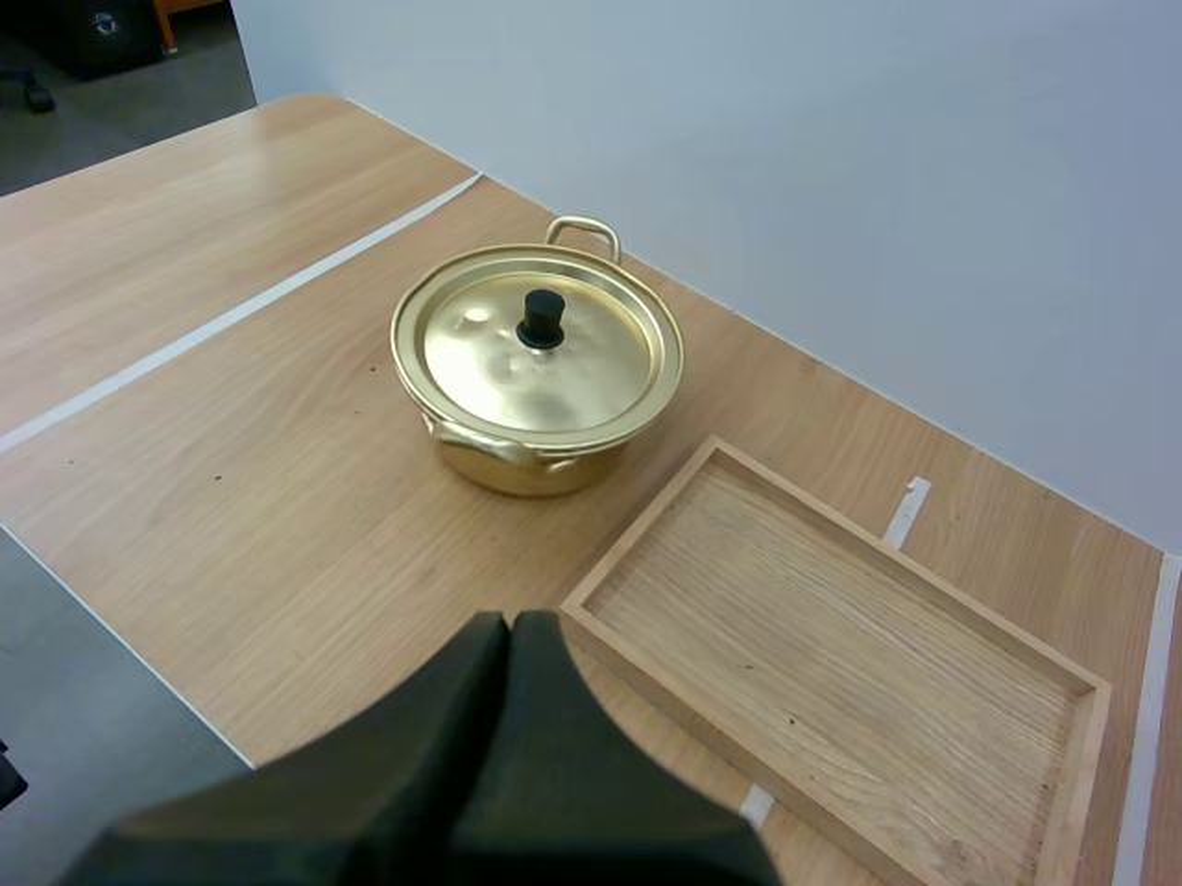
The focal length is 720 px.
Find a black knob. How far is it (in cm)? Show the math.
Pixel: (542, 314)
Edges: (540, 288), (540, 349)
Span in the image = 349 - 288 = 61 px
Real span ≈ 3.4 cm
Depth = focal length * real span / span in the image = 720 * 3.4 / 61 = 40.1 cm
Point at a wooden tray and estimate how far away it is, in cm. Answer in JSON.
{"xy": [832, 646], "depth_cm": 39.5}
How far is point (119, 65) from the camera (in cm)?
216.3
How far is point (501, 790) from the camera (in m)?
0.061
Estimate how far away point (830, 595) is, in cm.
41.5
